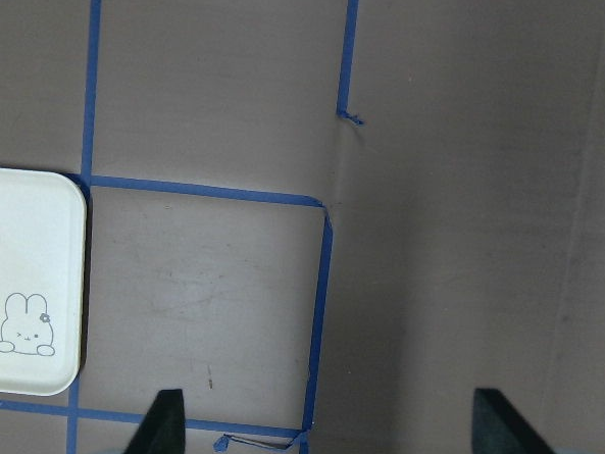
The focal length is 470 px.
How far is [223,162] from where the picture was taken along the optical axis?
17.98 inches

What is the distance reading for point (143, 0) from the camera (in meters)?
0.442

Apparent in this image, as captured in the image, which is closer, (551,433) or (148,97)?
(148,97)

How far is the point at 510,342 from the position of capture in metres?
0.476

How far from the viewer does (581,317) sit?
1.556ft

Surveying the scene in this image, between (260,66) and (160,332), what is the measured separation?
278 mm

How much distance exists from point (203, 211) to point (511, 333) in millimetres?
329

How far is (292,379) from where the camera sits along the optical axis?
479 millimetres

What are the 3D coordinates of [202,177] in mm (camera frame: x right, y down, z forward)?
(-97, -49, 458)

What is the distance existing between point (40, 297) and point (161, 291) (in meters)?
0.121

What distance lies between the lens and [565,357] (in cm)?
47.8

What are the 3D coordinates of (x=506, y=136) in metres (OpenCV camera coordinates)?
(0.195, -0.087, 0.456)

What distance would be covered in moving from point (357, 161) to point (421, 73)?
0.102 m

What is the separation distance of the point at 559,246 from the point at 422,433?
232 millimetres

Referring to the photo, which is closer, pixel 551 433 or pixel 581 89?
pixel 581 89

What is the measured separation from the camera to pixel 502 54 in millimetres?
448

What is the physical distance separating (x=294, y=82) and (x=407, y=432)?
368mm

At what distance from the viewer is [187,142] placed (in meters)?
0.455

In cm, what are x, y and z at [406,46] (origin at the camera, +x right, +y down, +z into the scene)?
(9.8, -17.0, 44.7)

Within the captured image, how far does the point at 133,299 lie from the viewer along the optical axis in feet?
1.541

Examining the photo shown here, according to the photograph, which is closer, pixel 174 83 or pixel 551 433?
pixel 174 83
